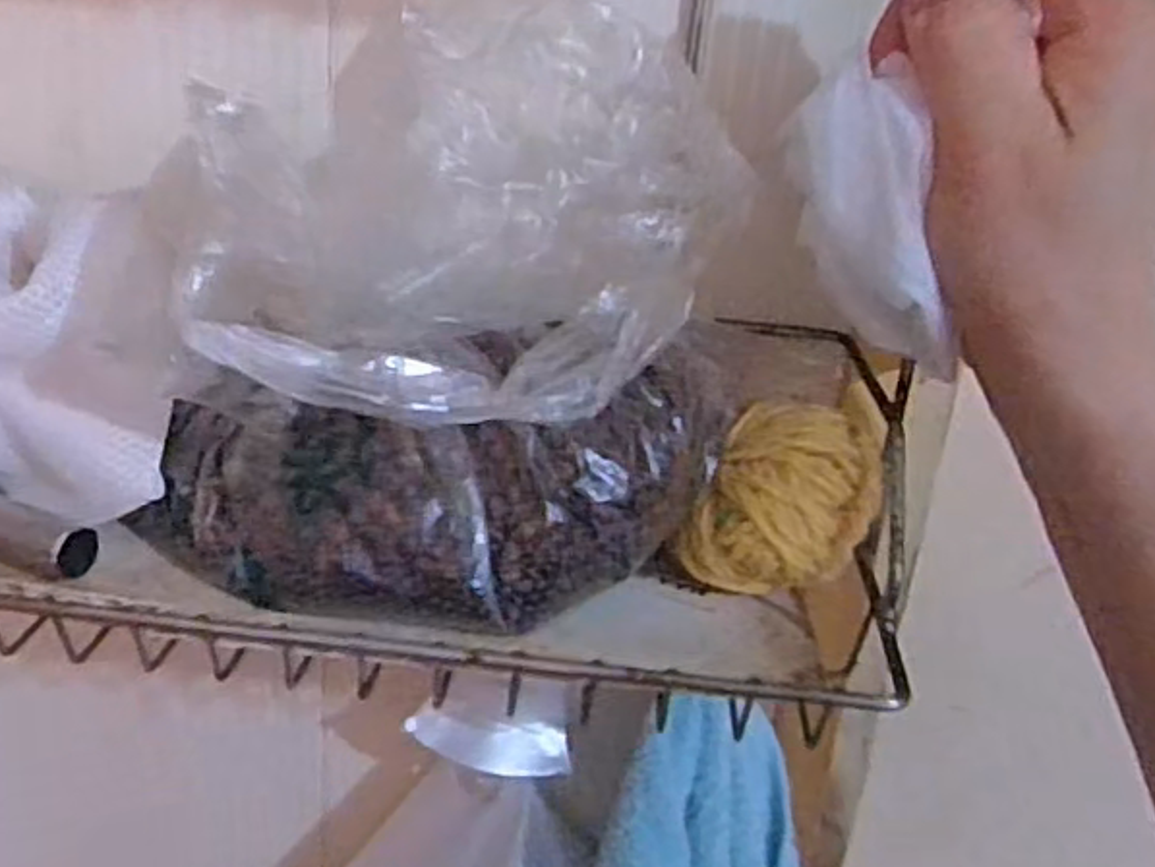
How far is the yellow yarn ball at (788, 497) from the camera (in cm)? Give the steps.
Edge pixels: (689, 514), (880, 514)
Physical span ≈ 5.4 cm
Apparent span = 880 - 689 = 191 px
Focal length ≈ 1090 px
Depth = focal length * physical span / apparent span = 1090 * 5.4 / 191 = 30.8 cm
